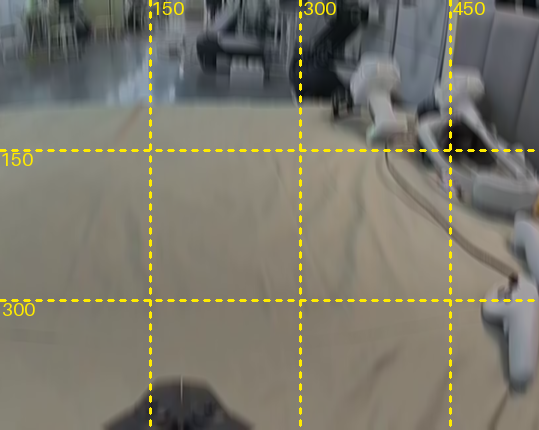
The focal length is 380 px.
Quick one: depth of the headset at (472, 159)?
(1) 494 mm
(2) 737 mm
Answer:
(2) 737 mm
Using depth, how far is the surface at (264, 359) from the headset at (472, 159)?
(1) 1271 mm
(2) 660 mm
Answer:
(2) 660 mm
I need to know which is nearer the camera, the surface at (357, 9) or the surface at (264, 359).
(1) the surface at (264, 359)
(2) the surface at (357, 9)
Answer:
(1) the surface at (264, 359)
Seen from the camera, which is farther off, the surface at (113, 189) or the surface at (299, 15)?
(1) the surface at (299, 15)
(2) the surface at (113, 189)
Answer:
(1) the surface at (299, 15)
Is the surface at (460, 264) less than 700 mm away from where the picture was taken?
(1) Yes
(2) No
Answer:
(1) Yes
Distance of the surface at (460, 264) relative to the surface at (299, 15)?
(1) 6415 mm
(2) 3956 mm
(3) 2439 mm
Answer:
(2) 3956 mm
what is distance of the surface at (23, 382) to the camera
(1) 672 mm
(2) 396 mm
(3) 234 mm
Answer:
(3) 234 mm
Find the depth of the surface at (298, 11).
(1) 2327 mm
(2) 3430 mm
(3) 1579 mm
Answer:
(2) 3430 mm
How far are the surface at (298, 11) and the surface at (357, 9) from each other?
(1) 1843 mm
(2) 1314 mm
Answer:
(2) 1314 mm
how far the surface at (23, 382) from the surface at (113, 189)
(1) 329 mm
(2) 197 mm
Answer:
(1) 329 mm
